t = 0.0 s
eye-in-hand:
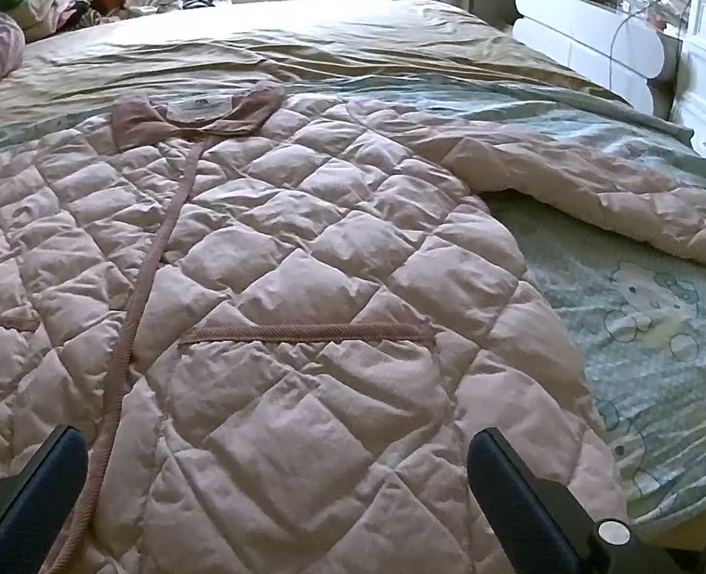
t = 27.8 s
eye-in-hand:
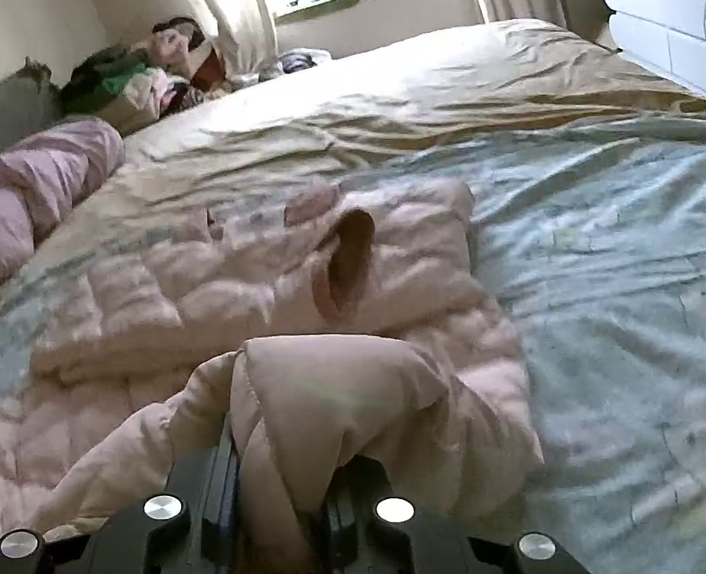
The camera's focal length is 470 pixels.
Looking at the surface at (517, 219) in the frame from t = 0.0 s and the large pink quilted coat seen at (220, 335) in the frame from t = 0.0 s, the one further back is the surface at (517, 219) in the frame from t = 0.0 s.
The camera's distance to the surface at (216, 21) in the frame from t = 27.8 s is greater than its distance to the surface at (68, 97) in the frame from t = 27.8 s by 48 cm.
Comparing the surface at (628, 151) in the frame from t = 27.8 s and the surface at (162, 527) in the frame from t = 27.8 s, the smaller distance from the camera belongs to the surface at (162, 527) in the frame from t = 27.8 s.
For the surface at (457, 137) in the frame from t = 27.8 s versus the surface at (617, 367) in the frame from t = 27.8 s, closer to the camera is the surface at (617, 367) in the frame from t = 27.8 s.
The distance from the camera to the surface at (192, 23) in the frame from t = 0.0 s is 127 cm.
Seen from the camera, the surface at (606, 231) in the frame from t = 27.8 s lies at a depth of 41 cm.
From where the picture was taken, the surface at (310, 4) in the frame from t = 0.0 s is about 145 cm away.
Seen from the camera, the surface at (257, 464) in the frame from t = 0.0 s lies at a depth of 20 cm.
